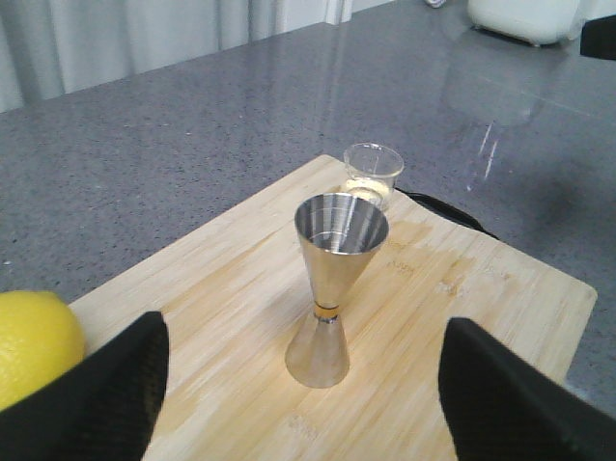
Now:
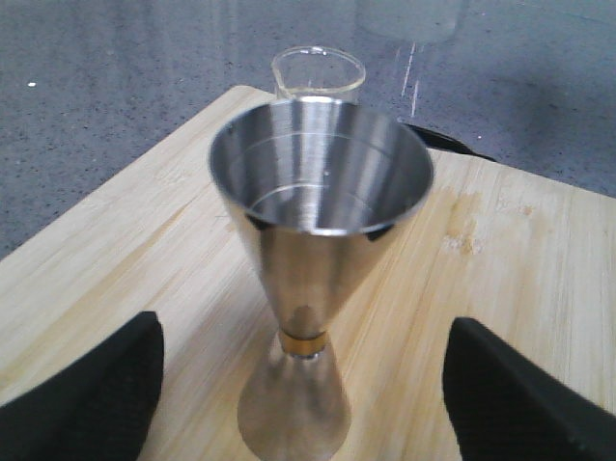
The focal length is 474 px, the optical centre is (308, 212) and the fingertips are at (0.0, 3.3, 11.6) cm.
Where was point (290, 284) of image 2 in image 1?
[321, 278]
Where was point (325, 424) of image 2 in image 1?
[332, 362]
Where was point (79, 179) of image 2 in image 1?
[212, 204]
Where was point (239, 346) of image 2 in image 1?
[292, 319]
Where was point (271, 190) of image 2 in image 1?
[320, 232]
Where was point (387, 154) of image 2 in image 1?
[372, 222]
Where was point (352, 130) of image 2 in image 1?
[359, 210]
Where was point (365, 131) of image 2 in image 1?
[364, 211]
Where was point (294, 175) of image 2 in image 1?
[331, 227]
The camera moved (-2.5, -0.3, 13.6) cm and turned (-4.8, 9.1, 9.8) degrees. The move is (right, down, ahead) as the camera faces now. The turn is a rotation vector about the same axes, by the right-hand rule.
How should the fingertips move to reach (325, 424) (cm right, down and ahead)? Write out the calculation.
In image 1: (332, 362)
Lens distortion: small
With the camera's turn undone = (332, 362) rotated by (4.8, -9.1, -9.8) degrees = (279, 320)
Parallax in y = 320 - 424 = -104 px
Pixels from centre = 320 - 212 = 108 px
Depth = (focal length * move down - pixels from centre * move ahead) / parallax = (474 * (-0.3) - 108 * 13.6) / (-104) = (-142.2 - 1468.8) / (-104) = -1611 / (-104) = 15.5 cm
Right of the camera = (x - centre x) * depth / focal length = (325 - 308) * 15.5 / 474 = 0.6 cm
Down from the camera = (y - centre y) * depth / focal length = (424 - 212) * 15.5 / 474 = 6.9 cm
From the fingertips = (right, down, depth) - fingertips = (0.6, 6.9, 15.5) - (0.0, 3.3, 11.6) = (0.6, 3.6, 3.9) cm
Between the fingers? no
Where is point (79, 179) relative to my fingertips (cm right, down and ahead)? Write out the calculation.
In image 1: (212, 204)
Lens distortion: too large to triangulate
Depth ≈ 29.2 cm
Right of the camera ≈ -13.9 cm
Down from the camera ≈ -2.0 cm
From the fingertips = (right, down, depth) - fingertips = (-13.9, -2.0, 29.2) - (0.0, 3.3, 11.6) = (-13.9, -5.3, 17.6) cm
Between the fingers? no
